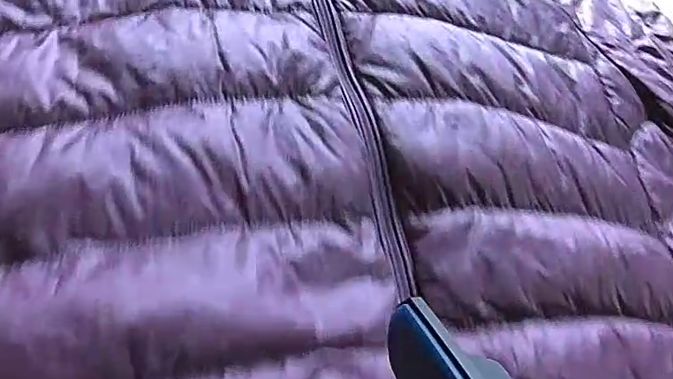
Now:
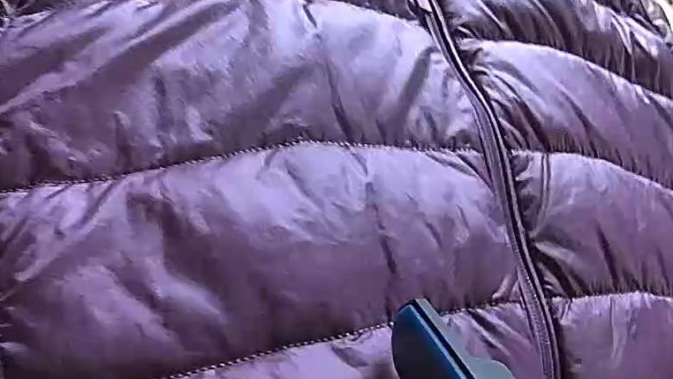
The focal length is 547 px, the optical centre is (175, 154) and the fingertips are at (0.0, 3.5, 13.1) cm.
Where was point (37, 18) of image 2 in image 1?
out of view
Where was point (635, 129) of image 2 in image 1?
[471, 0]
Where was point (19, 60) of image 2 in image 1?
out of view
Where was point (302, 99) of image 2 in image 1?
out of view
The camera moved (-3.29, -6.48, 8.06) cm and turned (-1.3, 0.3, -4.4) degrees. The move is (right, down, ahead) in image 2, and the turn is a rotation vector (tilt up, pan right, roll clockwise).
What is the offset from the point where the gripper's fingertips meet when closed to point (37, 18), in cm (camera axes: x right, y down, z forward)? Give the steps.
In image 1: out of view, so can't triangulate
Estimated depth ≈ 15.3 cm
Right of the camera ≈ -4.0 cm
Down from the camera ≈ -4.0 cm
Offset = (right, down, depth) - fingertips = (-4.0, -4.0, 15.3) - (0.0, 3.5, 13.1) = (-4.0, -7.5, 2.2) cm
Is that point where the fingertips would close? no
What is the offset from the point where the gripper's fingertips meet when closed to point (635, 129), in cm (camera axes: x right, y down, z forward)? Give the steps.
In image 1: (471, 0)
Lens distortion: too large to triangulate
Estimated depth ≈ 17.1 cm
Right of the camera ≈ 19.6 cm
Down from the camera ≈ -1.1 cm
Offset = (right, down, depth) - fingertips = (19.6, -1.1, 17.1) - (0.0, 3.5, 13.1) = (19.6, -4.6, 4.0) cm
Is that point where the fingertips would close? no
